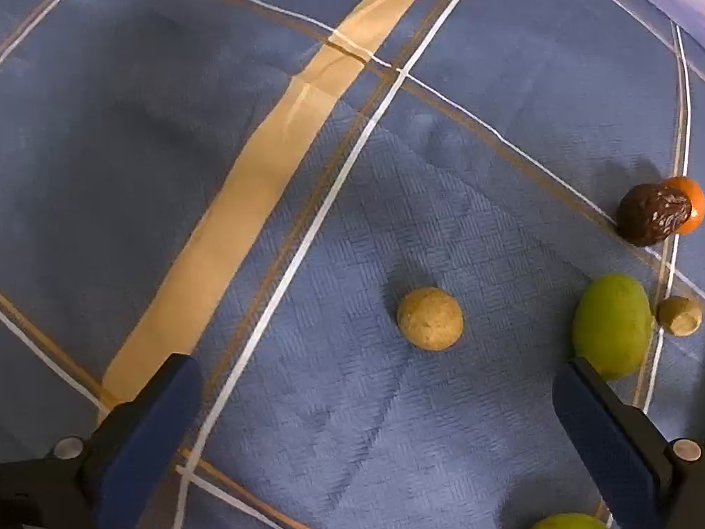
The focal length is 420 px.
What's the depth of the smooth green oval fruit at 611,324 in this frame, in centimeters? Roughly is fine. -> 16 centimeters
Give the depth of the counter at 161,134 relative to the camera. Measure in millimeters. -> 178 millimeters
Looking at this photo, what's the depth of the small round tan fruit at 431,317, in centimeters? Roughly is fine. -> 16 centimeters
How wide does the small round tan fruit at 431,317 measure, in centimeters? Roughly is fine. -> 3 centimeters
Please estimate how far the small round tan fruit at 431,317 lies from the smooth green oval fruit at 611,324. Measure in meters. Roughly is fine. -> 0.08 meters
